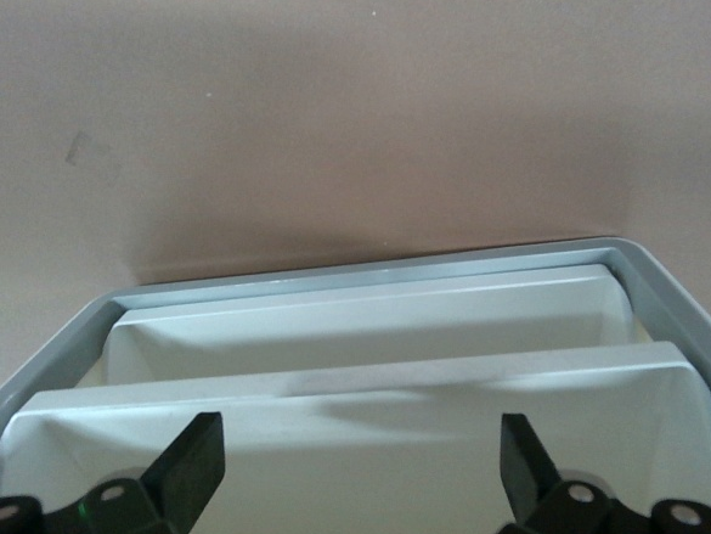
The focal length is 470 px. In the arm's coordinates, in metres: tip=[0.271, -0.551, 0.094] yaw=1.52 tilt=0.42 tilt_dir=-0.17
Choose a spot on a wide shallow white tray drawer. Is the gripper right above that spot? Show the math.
Wide shallow white tray drawer: at (366, 378)
Where the gripper would land: (365, 417)
Offset right in the image ≈ 0.000 m
Offset up in the image ≈ 0.013 m
Image right, in the arm's axes = (cos(yaw), sin(yaw)) = (cos(1.52), sin(1.52)) = (0.051, 0.999)
Image up, in the arm's axes = (-sin(yaw), cos(yaw)) = (-0.999, 0.051)
Move = offset right × image right + offset up × image up = 0.000 × (0.051, 0.999) + 0.013 × (-0.999, 0.051) = (-0.013, 0.001) m
Target = tip + move = (0.271, -0.551) + (-0.013, 0.001) = (0.258, -0.550) m
Length of the move = √((-0.013)² + 0.001²) = 0.013 m
Lined up (within 0.02 m)? 0.013 < 0.02, so yes
